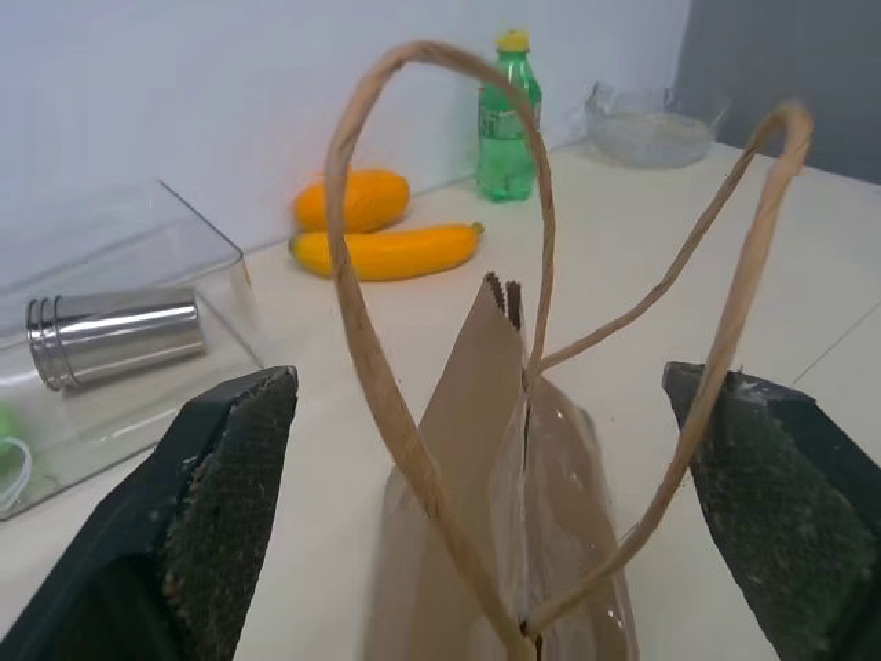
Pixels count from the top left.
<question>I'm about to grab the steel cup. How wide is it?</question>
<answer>53 mm</answer>
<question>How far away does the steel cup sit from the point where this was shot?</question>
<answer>343 mm</answer>
